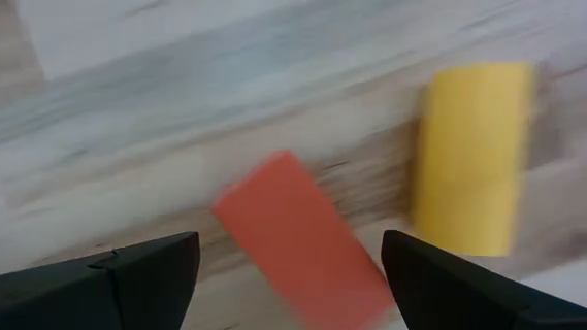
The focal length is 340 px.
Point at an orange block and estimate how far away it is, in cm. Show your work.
Location: (275, 212)
Endpoints: (270, 281), (345, 224)
Span in pixels = √((345 - 270)² + (281 - 224)²) = 94 px
Real span ≈ 3.2 cm
Depth = focal length × real span / span in pixels = 340 × 3.2 / 94 = 11.6 cm
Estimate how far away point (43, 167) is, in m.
0.134
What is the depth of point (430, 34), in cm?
13.1
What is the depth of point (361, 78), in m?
0.133
